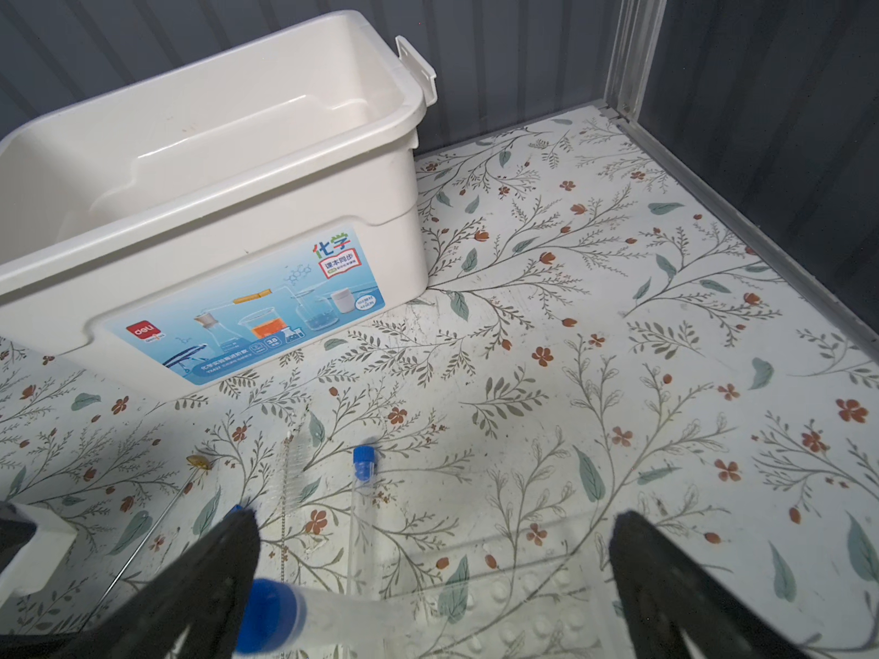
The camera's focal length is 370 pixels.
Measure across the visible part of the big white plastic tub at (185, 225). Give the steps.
Actual span ≈ 26.1 cm
Opposite edges: (139, 83), (242, 369)
Span in the image = √((242 − 139)² + (369 − 83)²) = 304 px
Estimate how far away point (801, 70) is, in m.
0.318
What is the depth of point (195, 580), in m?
0.068
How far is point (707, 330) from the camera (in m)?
0.292
